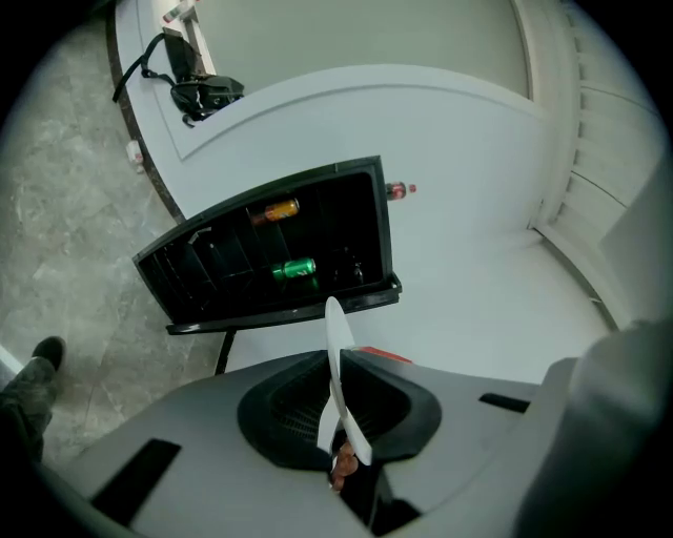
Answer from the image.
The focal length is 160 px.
[request] 30 mm: is the spot at (x=390, y=378) farther than that from the camera?
[reply] yep
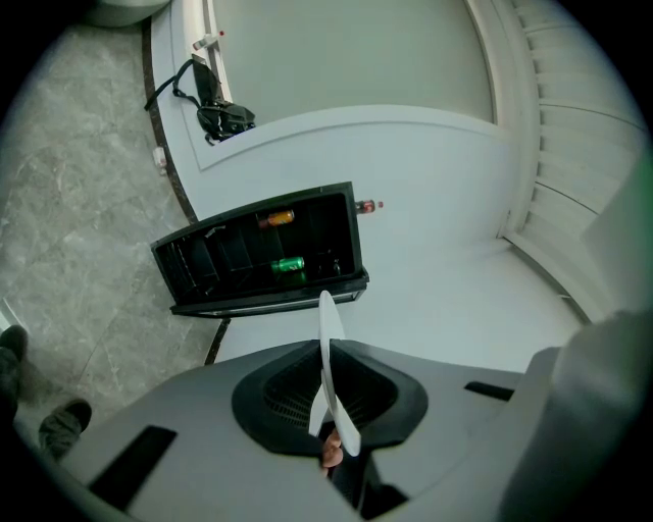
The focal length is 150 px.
[request] 26 mm: is the spot at (x=390, y=368) farther than that from the camera?
[reply] yep
